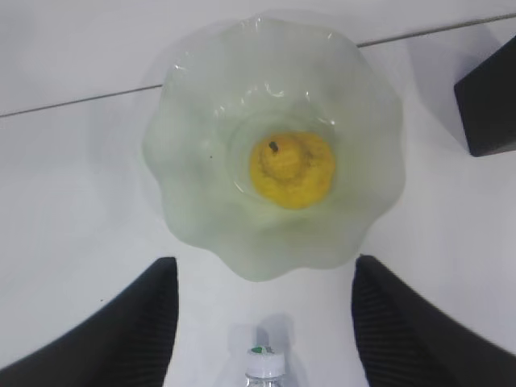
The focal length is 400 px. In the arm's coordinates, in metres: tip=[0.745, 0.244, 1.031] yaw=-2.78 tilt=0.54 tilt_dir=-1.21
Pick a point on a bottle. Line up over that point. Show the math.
Bottle: pixel (266, 364)
Spot straight below the gripper: (260, 261)
Error right in the image: about 0.006 m
Error up in the image: about -0.081 m
Image right, in the arm's axes = (cos(yaw), sin(yaw)) = (cos(-2.78), sin(-2.78)) = (-0.935, -0.354)
Image up, in the arm's axes = (-sin(yaw), cos(yaw)) = (0.354, -0.935)
Move = error right * image right + error up * image up = 0.006 * (-0.935, -0.354) + (-0.081) * (0.354, -0.935) = (-0.034, 0.074) m
Target = tip + move = (0.745, 0.244) + (-0.034, 0.074) = (0.711, 0.318) m
Length of the move = sqrt((-0.034)^2 + 0.074^2) = 0.081 m
Lined up before moving (within 0.02 m)? 0.081 >= 0.02, so no
